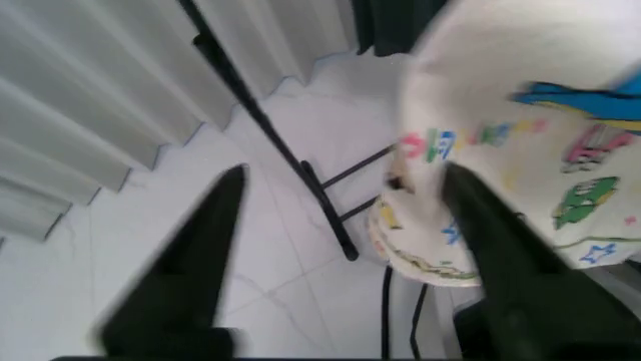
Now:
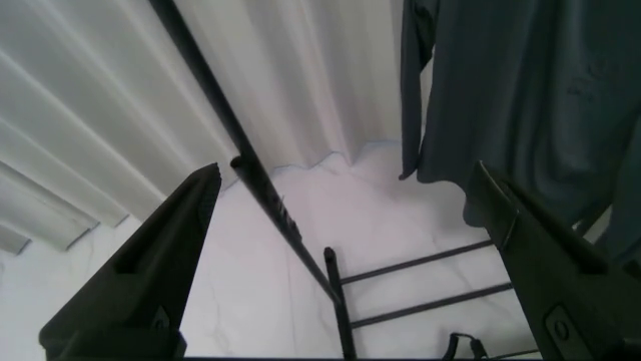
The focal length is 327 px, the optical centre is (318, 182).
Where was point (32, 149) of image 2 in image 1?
out of view
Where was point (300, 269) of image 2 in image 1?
[283, 187]
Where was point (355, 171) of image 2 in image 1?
[311, 90]
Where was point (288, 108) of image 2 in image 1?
[232, 36]
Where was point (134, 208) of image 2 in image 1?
[105, 179]
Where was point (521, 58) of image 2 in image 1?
out of view
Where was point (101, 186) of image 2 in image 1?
[62, 161]
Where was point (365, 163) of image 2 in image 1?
[318, 80]
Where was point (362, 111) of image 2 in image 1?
[303, 27]
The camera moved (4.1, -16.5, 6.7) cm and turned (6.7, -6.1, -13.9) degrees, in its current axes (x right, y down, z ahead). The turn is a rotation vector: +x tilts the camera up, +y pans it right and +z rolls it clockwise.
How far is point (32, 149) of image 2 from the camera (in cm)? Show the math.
In image 1: out of view, so can't triangulate
Depth by eye ≈ 110.0 cm
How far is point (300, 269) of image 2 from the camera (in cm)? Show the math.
In image 1: (283, 187)
Lens distortion: small
With the camera's turn undone = (283, 187) rotated by (-6.7, 6.1, 13.9) degrees = (313, 221)
Shift in y = 221 − 269 = -48 px
Pixels from centre = 221 − 182 = 39 px
Depth = (focal length × move down − pixels from centre × move ahead) ÷ shift = (327 × (-16.5) − 39 × 6.7) ÷ (-48) = (-5395.5 − 261.3) ÷ (-48) = -5656.8 ÷ (-48) = 117.9 cm
